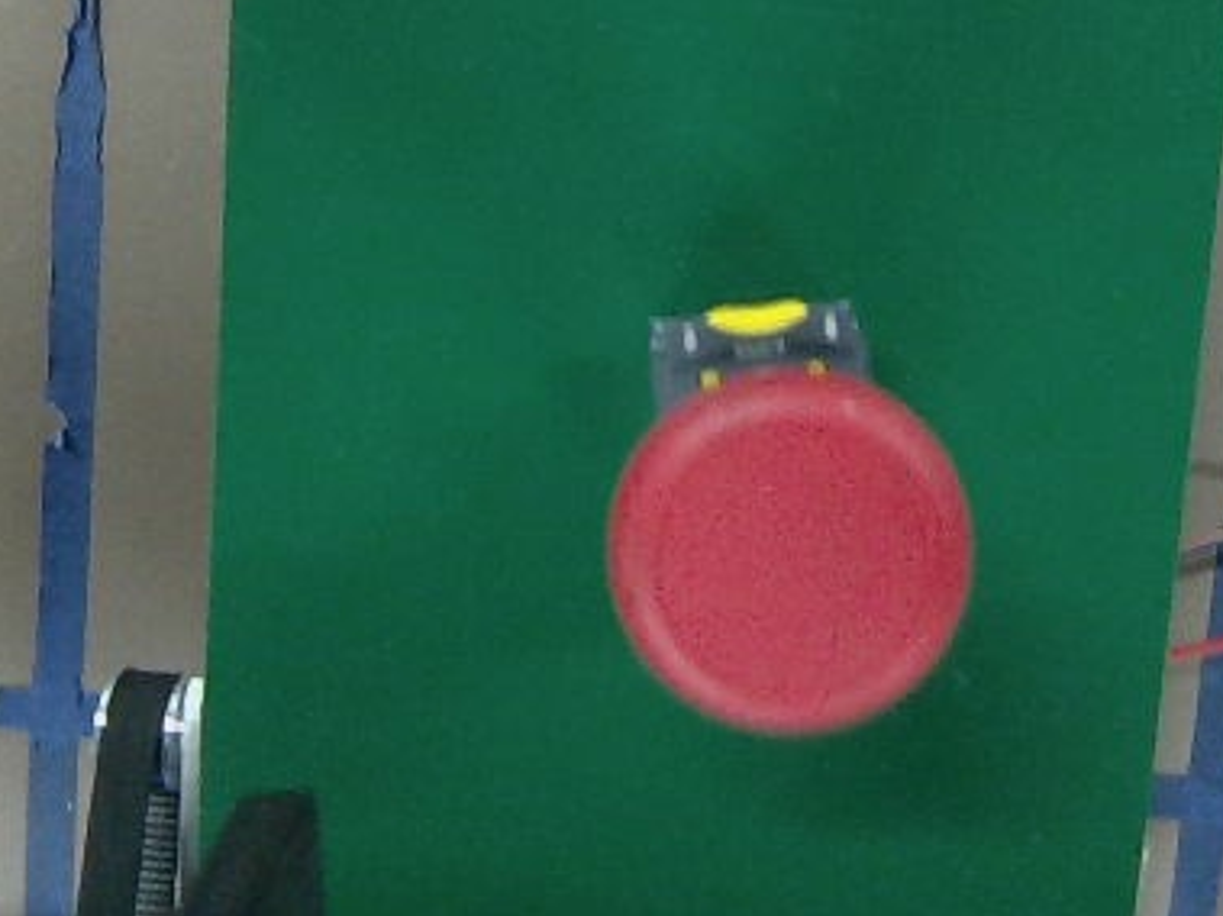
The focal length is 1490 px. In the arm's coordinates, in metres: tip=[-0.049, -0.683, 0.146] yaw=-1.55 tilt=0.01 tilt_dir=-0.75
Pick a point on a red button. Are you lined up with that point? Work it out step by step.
Red button: at (788, 543)
Going straight down, the gripper lands at: (731, 625)
Offset right in the picture ≈ 0.004 m
Offset up in the picture ≈ 0.027 m
Picture right, in the arm's axes = (cos(yaw), sin(yaw)) = (cos(-1.55), sin(-1.55)) = (0.021, -1.000)
Picture up, in the arm's axes = (-sin(yaw), cos(yaw)) = (1.000, 0.021)
Move = offset right · picture right + offset up · picture up = 0.004 · (0.021, -1.000) + 0.027 · (1.000, 0.021) = (0.027, -0.003) m
Goal = tip + move = (-0.049, -0.683) + (0.027, -0.003) = (-0.022, -0.686) m
Length of the move = √(0.027² + (-0.003)²) = 0.027 m
Lined up (within 0.02 m)? 0.027 ≥ 0.02, so no
